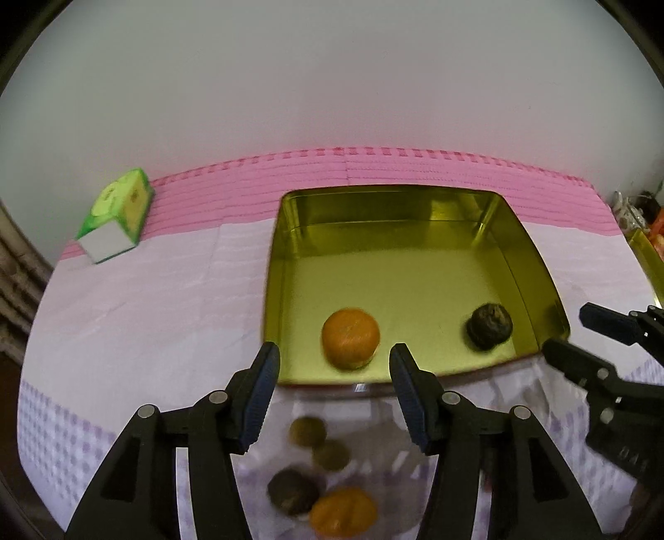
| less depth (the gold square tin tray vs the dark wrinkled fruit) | the dark wrinkled fruit |
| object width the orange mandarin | 41 mm |
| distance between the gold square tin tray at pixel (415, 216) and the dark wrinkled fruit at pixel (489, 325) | 141 mm |
